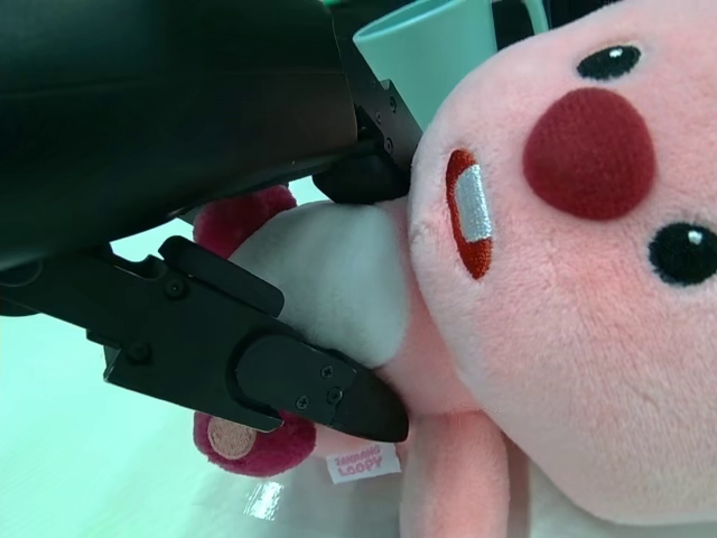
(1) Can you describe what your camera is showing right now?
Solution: My black gripper is around the body of a pink plush toy lying on a pale surface, with a light green mug behind it.
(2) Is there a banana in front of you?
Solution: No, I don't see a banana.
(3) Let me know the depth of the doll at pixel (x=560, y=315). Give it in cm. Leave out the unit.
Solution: 7.4
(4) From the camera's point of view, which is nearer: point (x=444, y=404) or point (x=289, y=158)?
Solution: point (x=289, y=158)
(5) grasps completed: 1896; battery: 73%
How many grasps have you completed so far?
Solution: I have completed 1896 grasps.
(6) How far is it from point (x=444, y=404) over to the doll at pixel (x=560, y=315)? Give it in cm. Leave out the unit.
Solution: 5.1
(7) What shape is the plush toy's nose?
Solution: Round, like a ball.
